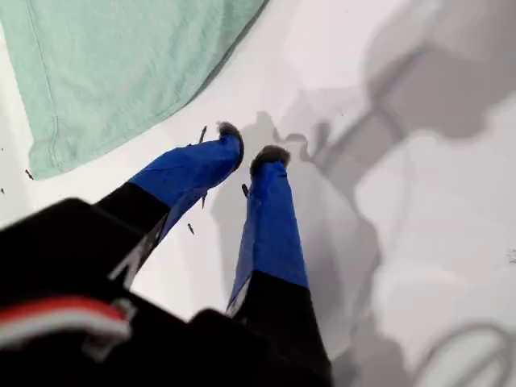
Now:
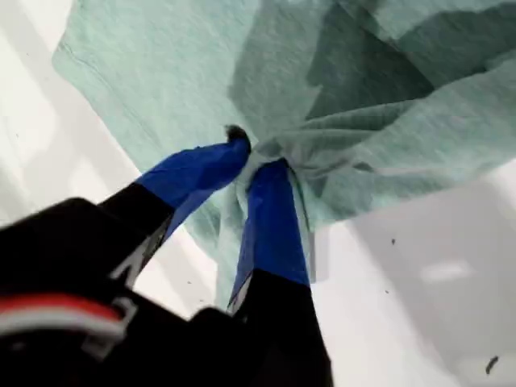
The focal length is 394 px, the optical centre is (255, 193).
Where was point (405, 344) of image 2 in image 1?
[147, 151]
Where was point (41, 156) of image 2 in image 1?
out of view
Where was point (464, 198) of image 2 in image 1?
out of view
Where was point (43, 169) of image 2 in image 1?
out of view
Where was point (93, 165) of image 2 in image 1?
out of view
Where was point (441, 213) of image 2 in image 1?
out of view
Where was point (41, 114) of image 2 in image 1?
out of view
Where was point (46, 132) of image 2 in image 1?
out of view
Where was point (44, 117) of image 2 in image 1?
out of view
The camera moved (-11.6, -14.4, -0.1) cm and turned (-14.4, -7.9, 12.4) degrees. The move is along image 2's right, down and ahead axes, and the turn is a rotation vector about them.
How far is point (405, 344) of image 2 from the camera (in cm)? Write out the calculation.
Same point in image 1: (147, 151)
Lens distortion: small
Without the rotation = (147, 151) rotated by (14.4, 7.9, -12.4) degrees = (182, 69)
Disparity in y = 69 − 344 = -275 px
Pixels from centre = 69 − 193 = -124 px
Depth = (focal length × move down − pixels from centre × move ahead) / disparity = (394 × (-14.4) − (-124) × (-0.1)) / (-275) = (-5673.6 − 12.4) / (-275) = -5686 / (-275) = 20.7 cm
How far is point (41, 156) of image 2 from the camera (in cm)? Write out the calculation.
Same point in image 1: out of view, so can't triangulate
Estimated depth ≈ 35.0 cm
